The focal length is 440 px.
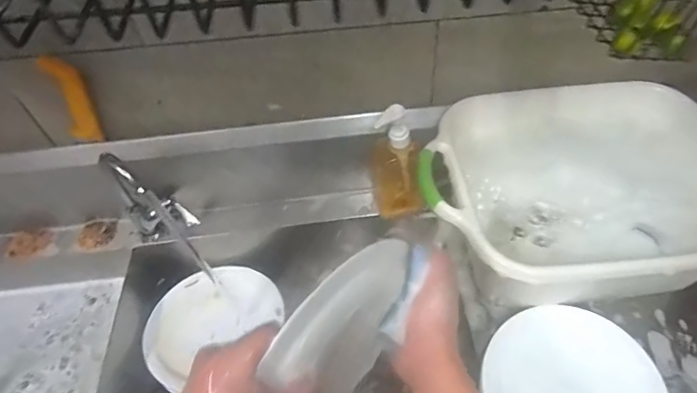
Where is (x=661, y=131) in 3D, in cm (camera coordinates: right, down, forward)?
(48.6, -10.2, 65.3)

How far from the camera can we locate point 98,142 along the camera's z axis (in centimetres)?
73.8

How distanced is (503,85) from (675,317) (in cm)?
44.6

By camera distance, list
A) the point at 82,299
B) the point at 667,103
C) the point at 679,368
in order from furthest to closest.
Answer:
the point at 82,299, the point at 667,103, the point at 679,368

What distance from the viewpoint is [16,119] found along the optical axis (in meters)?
0.730

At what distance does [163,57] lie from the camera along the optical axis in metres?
0.651

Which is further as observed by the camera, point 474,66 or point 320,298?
point 474,66

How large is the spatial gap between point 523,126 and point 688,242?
28.9 cm

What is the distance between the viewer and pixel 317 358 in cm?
35.1

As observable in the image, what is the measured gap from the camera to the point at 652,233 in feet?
1.878

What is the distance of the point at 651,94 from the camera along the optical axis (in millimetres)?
664

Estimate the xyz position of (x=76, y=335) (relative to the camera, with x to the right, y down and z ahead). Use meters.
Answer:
(-0.477, 0.247, 0.813)

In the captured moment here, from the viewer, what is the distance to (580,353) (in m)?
0.614

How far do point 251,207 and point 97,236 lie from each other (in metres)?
0.283

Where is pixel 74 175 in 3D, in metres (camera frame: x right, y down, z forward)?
(-0.516, -0.038, 0.881)

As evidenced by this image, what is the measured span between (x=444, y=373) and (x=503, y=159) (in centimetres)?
41.3

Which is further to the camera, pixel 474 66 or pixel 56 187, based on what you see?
pixel 56 187

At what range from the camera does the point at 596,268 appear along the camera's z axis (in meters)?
0.497

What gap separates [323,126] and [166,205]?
0.314 m

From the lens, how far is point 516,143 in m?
0.709

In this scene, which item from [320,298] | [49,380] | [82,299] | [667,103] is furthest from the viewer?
[82,299]

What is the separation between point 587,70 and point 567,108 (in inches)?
2.86

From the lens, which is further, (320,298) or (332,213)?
(332,213)
